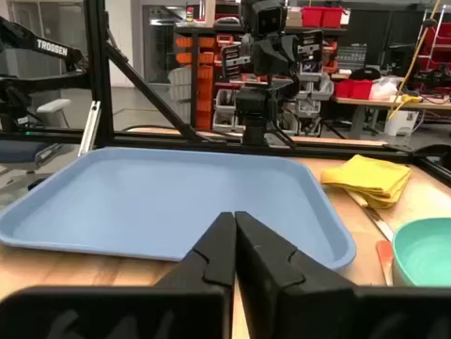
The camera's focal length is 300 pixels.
The gripper lines up with the tray near (131, 203) by moving to the left.
Shifting the bowl near (446, 248) onto where the tray near (131, 203) is means going, along the camera's axes, 41.5 cm to the left, 4.4 cm up and 10.2 cm forward.
